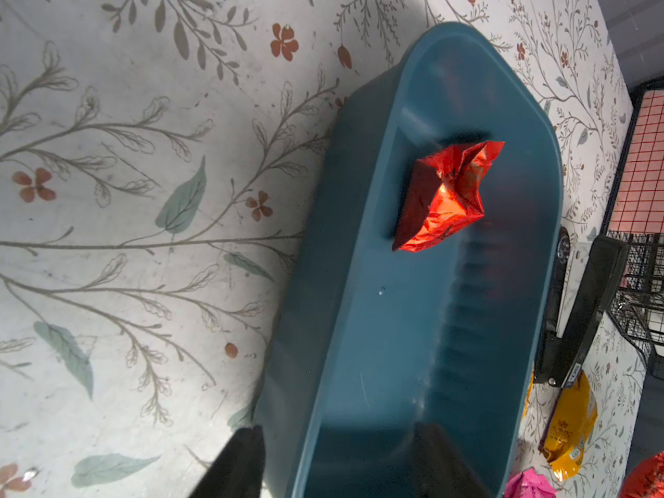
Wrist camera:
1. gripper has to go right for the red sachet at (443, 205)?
Yes
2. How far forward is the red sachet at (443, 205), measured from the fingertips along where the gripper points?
I'd say 13.0 cm.
